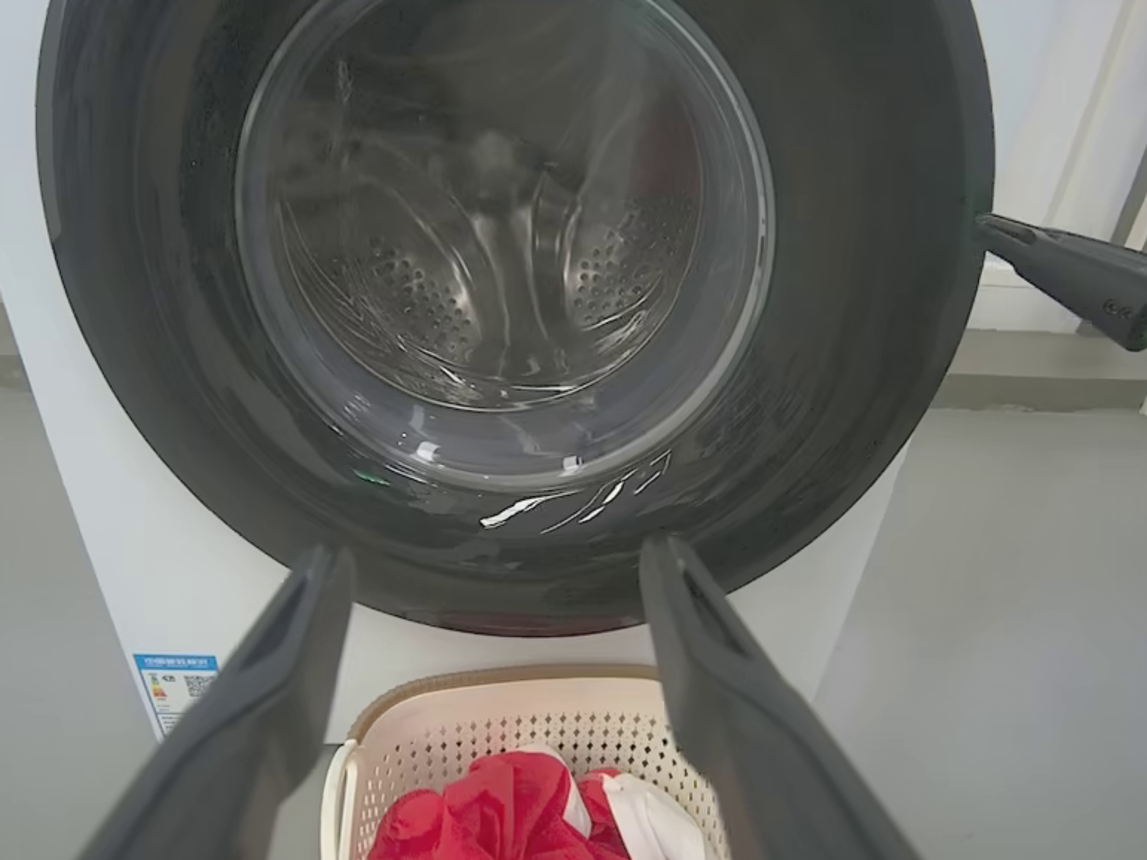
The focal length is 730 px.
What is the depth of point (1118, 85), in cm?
123.7
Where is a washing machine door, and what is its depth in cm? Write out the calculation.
Position in the image: (863, 290)
Opposite edges: (60, 276), (978, 276)
Size in the image = 978 - 60 = 918 px
Physical size: about 47.1 cm
Depth = focal length * physical size / size in the image = 730 * 47.1 / 918 = 37.5 cm
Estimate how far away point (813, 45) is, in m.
0.335
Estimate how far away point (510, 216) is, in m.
0.448
